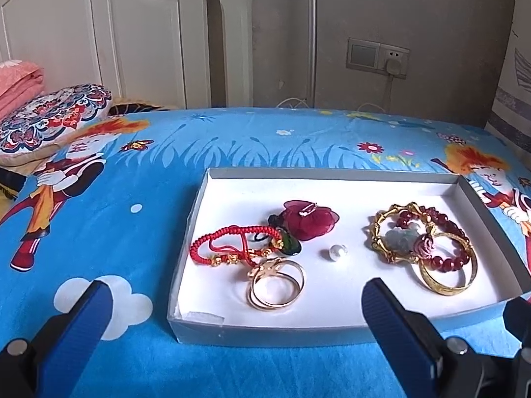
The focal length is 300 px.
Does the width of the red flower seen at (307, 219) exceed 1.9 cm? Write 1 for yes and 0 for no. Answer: 1
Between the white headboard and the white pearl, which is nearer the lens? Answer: white pearl
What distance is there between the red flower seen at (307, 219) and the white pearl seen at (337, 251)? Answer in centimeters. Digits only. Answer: 3.7
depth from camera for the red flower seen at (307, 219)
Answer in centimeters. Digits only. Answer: 24.9
